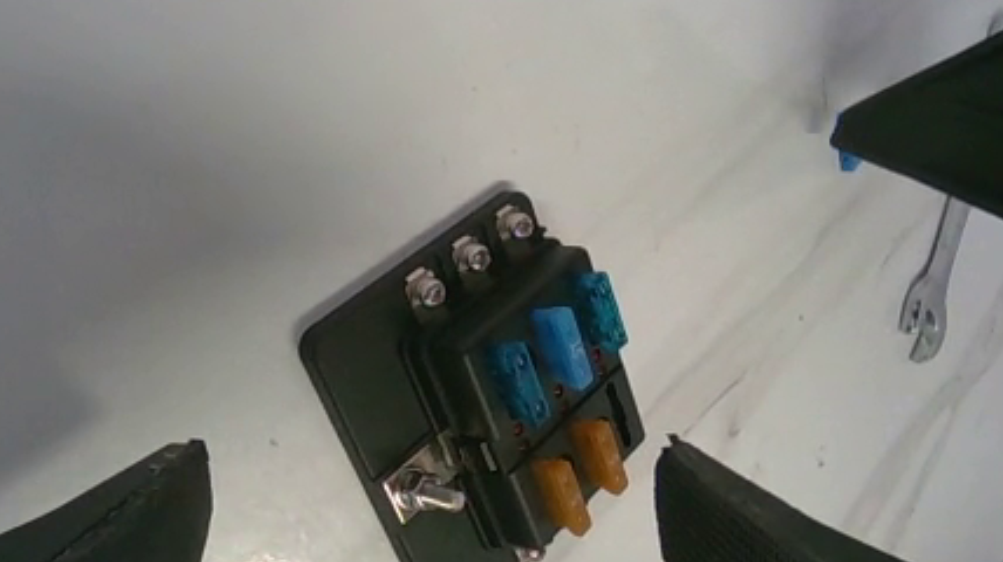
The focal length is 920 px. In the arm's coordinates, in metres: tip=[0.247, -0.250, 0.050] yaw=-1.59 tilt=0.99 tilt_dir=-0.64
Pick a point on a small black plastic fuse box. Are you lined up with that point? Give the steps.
Small black plastic fuse box: at (490, 396)
Where the gripper would land if lowered straight down: (283, 422)
Error right in the picture ≈ 0.033 m
Error up in the picture ≈ 0.004 m
Picture right, in the arm's axes = (cos(yaw), sin(yaw)) = (cos(-1.59), sin(-1.59)) = (-0.019, -1.000)
Picture up, in the arm's axes = (-sin(yaw), cos(yaw)) = (1.000, -0.019)
Move = error right × picture right + error up × picture up = 0.033 × (-0.019, -1.000) + 0.004 × (1.000, -0.019) = (0.003, -0.033) m
Goal = tip + move = (0.247, -0.250) + (0.003, -0.033) = (0.250, -0.283) m
Distance to move = √(0.003² + (-0.033)²) = 0.033 m
Lined up (within 0.02 m)? 0.033 ≥ 0.02, so no
